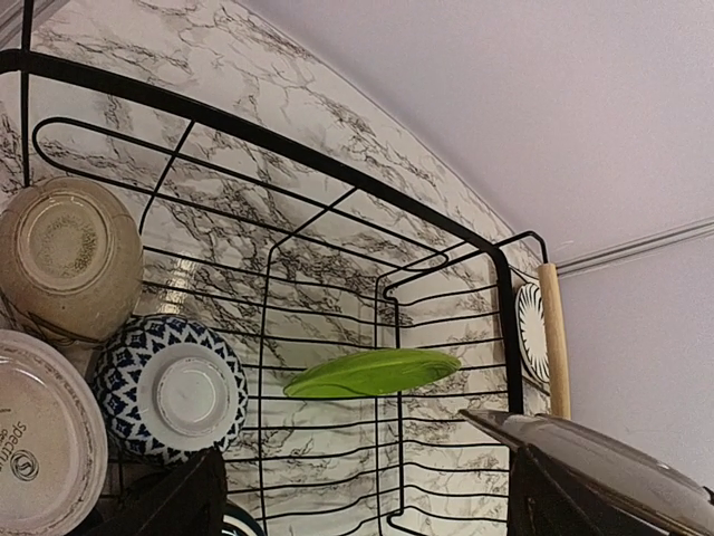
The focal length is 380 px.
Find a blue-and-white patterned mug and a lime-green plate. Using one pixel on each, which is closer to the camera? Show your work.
Blue-and-white patterned mug: pixel (170, 385), depth ≈ 19.5 cm
Lime-green plate: pixel (375, 373), depth ≈ 27.0 cm
Compare the depths: 19.5 < 27.0
Closer to the camera: blue-and-white patterned mug
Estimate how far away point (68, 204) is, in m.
0.164
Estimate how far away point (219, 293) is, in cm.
31.2
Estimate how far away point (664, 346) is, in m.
0.668
